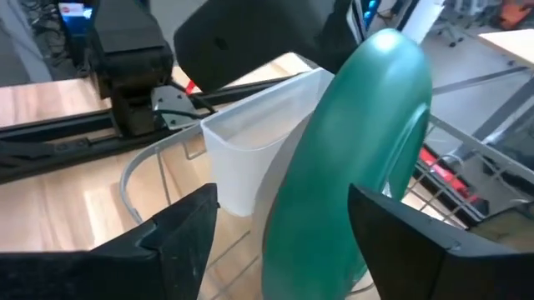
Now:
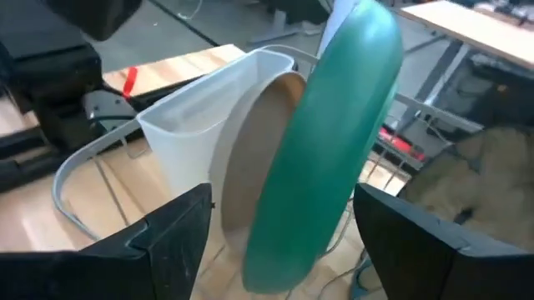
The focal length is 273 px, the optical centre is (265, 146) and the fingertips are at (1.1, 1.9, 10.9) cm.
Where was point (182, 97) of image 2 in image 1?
[243, 107]
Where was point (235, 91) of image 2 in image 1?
[293, 107]
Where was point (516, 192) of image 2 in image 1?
out of view
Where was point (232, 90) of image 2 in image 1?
[290, 105]
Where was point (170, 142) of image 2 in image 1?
[226, 153]
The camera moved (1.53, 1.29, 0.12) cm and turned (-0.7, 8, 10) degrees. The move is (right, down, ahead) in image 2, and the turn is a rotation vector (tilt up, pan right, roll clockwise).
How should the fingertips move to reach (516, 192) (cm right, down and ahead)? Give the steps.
Same point in image 1: out of view, so can't triangulate
Depth ≈ 18.1 cm
Right of the camera ≈ 16.9 cm
Down from the camera ≈ 3.1 cm
From the fingertips = (right, down, depth) - fingertips = (16.9, 3.1, 18.1) - (1.1, 1.9, 10.9) = (15.8, 1.2, 7.2) cm
If I closed now, would that point be between the fingertips? no
